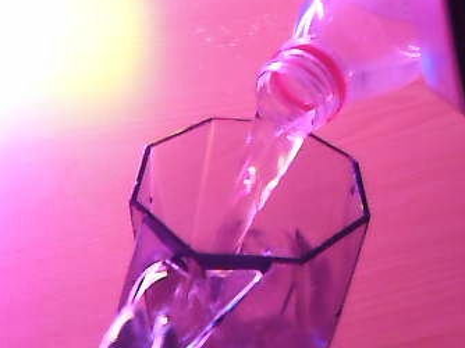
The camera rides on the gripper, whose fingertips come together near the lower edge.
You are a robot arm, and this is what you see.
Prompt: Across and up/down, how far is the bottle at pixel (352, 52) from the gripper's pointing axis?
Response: right 62 mm, down 27 mm

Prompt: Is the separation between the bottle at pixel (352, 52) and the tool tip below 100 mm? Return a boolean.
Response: false

